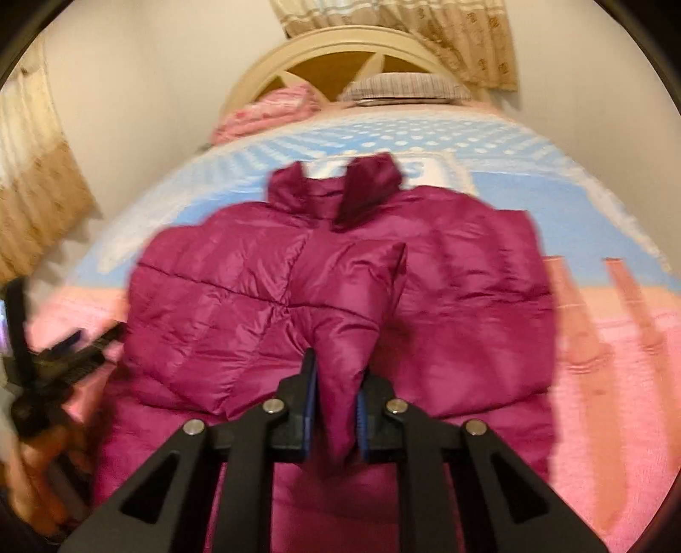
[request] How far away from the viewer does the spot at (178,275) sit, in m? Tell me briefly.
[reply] The range from the camera to the spot at (178,275) is 0.194 m.
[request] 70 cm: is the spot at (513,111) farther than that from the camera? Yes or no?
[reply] Yes
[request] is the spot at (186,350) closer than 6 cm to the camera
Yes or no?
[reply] No
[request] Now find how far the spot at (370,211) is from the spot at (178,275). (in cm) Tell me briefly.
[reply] The straight-line distance between the spot at (178,275) and the spot at (370,211) is 20.3 cm.
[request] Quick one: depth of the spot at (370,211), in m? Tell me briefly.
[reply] The estimated depth of the spot at (370,211) from the camera is 0.272 m.
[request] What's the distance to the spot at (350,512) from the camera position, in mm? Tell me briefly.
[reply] Along the camera's viewing axis, the spot at (350,512) is 92 mm out.
